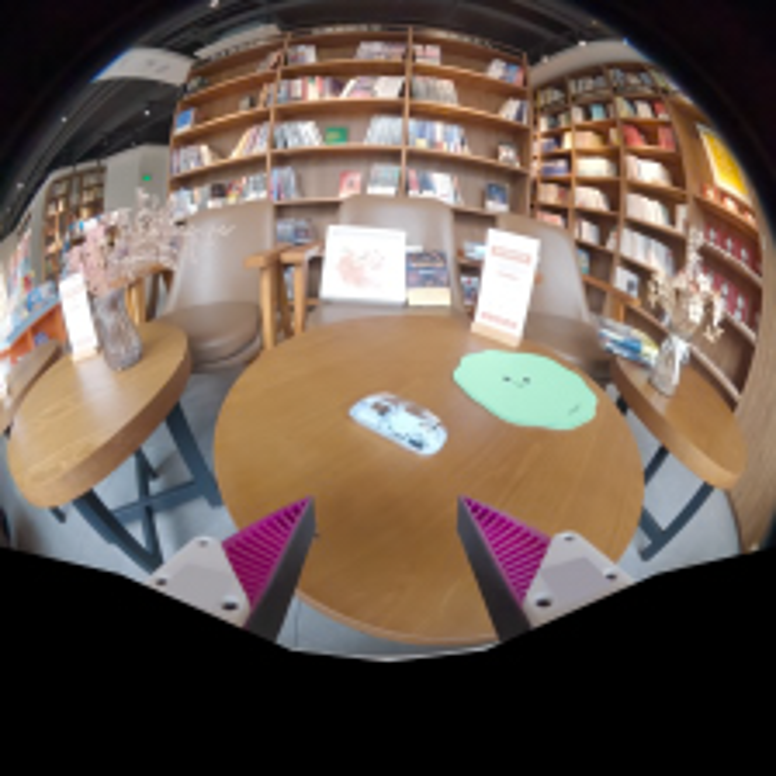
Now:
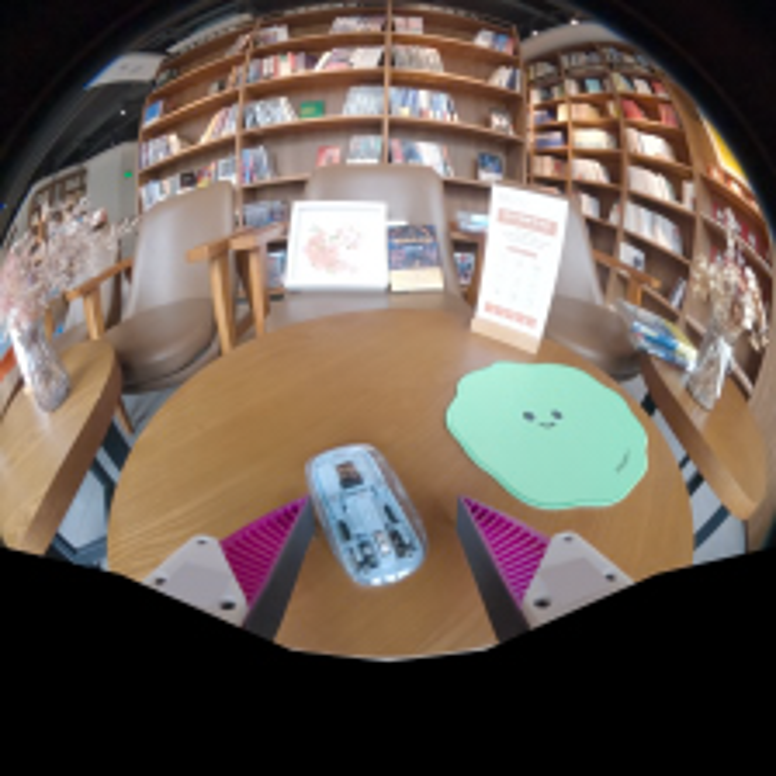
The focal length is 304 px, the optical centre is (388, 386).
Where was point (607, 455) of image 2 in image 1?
[562, 404]
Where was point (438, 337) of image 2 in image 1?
[447, 334]
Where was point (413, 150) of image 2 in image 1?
[428, 180]
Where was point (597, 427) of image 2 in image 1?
[556, 390]
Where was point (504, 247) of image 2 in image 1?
[495, 273]
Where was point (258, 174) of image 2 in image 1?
[285, 193]
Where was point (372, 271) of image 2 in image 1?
[393, 288]
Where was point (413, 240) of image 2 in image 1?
[427, 265]
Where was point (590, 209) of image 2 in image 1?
[590, 236]
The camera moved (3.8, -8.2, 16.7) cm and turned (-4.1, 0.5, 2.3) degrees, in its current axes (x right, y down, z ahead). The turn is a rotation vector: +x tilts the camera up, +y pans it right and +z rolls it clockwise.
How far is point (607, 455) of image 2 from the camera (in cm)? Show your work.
Match in image 1: (562, 404)
Lens distortion: too large to triangulate
Depth by eye: about 24.1 cm
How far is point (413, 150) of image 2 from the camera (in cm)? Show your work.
Match in image 1: (428, 180)
Lens distortion: too large to triangulate
Depth by eye: about 135.0 cm
